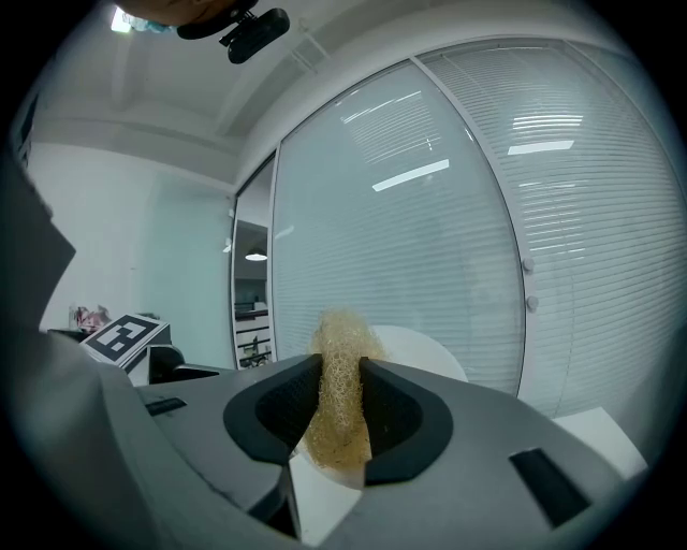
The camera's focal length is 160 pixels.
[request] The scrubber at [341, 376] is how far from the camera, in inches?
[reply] 3.8 inches
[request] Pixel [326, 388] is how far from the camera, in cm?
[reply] 9.5 centimetres
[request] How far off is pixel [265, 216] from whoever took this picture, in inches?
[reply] 76.4 inches
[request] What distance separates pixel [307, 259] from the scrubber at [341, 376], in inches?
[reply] 26.4 inches
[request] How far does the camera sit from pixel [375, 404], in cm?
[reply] 8.0 centimetres
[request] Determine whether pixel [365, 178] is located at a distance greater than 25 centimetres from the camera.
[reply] yes
